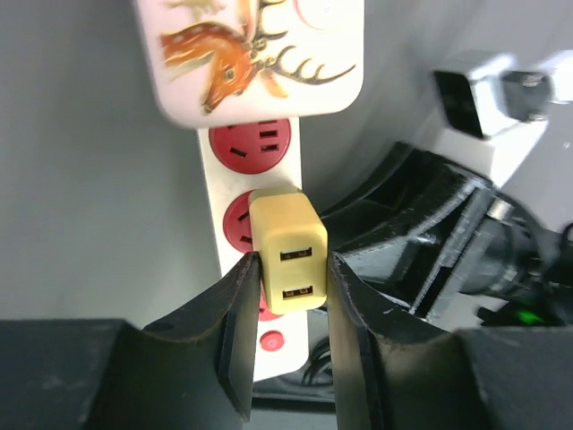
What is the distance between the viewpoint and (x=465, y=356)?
3.8cm

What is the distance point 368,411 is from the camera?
7.2 centimetres

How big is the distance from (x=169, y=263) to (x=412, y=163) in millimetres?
167

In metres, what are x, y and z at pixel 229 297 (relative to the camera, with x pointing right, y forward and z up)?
(-0.017, 0.095, -0.022)

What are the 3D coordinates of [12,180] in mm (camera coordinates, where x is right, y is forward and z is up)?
(-141, 175, 18)

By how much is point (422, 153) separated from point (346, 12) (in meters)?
0.128

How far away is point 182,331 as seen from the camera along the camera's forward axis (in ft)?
0.226

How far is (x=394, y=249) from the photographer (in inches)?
7.32

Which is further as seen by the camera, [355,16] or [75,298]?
[75,298]

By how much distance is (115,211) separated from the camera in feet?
0.655

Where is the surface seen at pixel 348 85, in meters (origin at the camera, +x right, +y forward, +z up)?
(0.020, 0.120, 0.045)

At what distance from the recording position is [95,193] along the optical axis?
0.192 m

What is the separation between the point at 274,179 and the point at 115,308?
141 mm

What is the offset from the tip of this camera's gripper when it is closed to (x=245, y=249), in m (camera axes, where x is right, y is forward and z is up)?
(-0.023, 0.019, 0.003)

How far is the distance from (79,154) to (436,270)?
0.197 m

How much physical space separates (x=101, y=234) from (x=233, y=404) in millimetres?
148

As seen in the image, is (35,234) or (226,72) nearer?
(226,72)

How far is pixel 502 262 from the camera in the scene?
207 millimetres

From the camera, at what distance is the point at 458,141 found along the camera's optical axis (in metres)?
0.208

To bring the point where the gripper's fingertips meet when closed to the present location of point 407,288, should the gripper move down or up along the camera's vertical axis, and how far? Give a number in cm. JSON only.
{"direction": "down", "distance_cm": 2.1}

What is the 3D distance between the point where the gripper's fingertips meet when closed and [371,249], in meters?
0.052

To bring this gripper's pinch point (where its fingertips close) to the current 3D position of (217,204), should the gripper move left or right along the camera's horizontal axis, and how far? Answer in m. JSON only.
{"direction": "left", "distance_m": 0.035}

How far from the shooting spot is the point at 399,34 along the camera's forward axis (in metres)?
0.230

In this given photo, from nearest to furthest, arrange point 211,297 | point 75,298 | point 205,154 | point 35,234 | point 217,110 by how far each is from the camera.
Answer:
point 211,297 → point 217,110 → point 205,154 → point 35,234 → point 75,298

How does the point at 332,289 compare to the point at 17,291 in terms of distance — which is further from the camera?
the point at 17,291

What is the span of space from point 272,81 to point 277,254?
0.061 meters

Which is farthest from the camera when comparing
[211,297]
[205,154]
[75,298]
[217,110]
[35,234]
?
[75,298]
